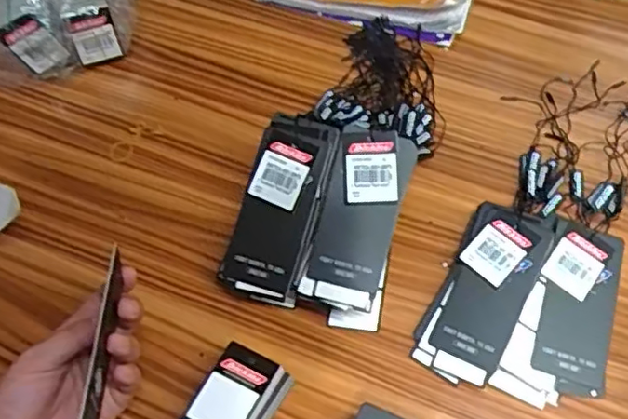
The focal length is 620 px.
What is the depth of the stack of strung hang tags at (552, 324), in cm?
42.1
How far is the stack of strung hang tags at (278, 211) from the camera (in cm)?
43.6
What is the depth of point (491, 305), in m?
0.414
